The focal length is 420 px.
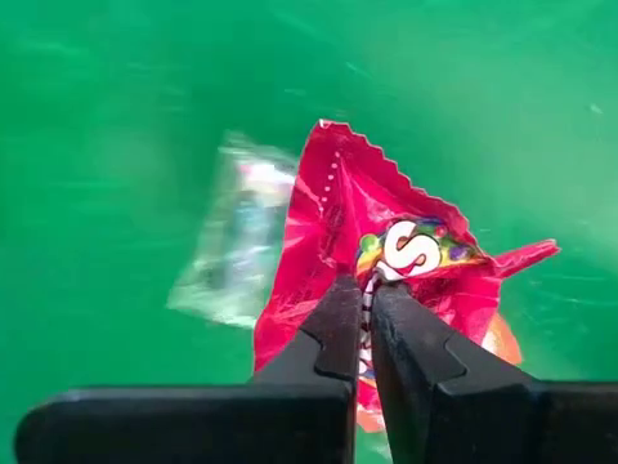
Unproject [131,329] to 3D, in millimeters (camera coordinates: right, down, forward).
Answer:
(-81, 45, 197)

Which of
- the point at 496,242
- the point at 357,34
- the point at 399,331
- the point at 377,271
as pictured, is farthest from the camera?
the point at 496,242

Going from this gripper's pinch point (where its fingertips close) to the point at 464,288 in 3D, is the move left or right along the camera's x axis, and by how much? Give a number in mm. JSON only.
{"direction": "right", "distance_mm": 26}

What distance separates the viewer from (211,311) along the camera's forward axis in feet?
0.630

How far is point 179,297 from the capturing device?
190mm

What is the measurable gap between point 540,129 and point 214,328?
164mm

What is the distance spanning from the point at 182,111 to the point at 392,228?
9.8 cm

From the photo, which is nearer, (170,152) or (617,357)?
(170,152)

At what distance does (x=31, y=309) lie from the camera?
0.194 meters

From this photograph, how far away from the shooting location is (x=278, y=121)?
0.163 m

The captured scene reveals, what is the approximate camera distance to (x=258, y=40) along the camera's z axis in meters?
0.153

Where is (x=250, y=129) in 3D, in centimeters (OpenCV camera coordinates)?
(-2.2, -4.0, 16.4)

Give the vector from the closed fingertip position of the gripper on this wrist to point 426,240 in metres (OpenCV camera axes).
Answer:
(0.015, -0.016, 0.003)

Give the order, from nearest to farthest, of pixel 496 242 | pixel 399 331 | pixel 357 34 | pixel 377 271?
pixel 399 331 → pixel 377 271 → pixel 357 34 → pixel 496 242

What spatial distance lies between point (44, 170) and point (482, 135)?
17.5 cm

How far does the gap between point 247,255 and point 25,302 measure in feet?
0.340

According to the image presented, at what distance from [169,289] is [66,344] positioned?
5.9 centimetres

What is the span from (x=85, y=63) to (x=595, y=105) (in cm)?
19.5

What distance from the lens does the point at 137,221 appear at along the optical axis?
178 millimetres

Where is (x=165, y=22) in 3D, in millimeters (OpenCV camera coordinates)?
(-51, -75, 152)

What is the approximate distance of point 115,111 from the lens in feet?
0.534

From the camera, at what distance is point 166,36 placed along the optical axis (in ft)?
0.504

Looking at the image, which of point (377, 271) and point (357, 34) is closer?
point (377, 271)

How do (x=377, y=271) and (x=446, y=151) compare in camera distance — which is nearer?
(x=377, y=271)

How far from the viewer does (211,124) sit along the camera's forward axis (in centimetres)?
16.4

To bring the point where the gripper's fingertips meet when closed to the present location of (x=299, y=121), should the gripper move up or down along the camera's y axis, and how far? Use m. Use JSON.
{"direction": "up", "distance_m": 0.061}

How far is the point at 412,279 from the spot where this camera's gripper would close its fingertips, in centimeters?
1.2
